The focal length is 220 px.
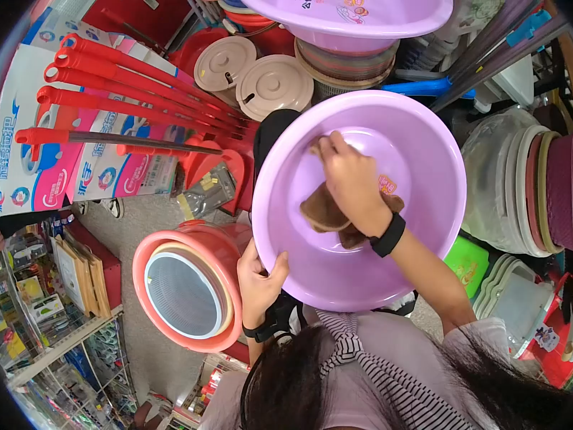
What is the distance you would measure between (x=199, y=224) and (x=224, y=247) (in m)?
0.097

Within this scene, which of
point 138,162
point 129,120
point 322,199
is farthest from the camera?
point 138,162

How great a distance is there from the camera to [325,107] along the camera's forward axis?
22.0cm

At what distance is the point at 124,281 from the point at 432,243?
1.433 metres

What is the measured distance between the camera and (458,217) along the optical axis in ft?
0.890

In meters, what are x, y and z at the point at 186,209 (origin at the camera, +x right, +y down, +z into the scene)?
(-0.414, -0.020, 0.846)

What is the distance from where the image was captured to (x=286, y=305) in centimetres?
33.3

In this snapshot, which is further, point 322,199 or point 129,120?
point 129,120

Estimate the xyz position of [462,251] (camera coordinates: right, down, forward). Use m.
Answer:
(0.547, 0.117, 0.512)

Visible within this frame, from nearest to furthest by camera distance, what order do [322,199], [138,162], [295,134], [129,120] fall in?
[295,134] → [322,199] → [129,120] → [138,162]

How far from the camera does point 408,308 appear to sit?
1.254ft

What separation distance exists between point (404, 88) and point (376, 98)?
0.311 m

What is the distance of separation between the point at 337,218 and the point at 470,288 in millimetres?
614

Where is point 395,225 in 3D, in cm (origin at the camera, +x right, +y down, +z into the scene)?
(14.2, 1.4, 26.3)

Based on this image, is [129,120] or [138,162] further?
[138,162]

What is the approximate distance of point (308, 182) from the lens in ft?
1.228

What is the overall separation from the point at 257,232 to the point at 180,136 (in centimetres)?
76.0

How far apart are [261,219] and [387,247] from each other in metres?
0.166

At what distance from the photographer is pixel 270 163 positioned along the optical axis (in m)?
0.240

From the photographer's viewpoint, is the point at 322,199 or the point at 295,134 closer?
the point at 295,134

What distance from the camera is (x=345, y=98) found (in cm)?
21.5

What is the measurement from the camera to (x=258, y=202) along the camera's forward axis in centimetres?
25.5

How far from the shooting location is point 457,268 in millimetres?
523
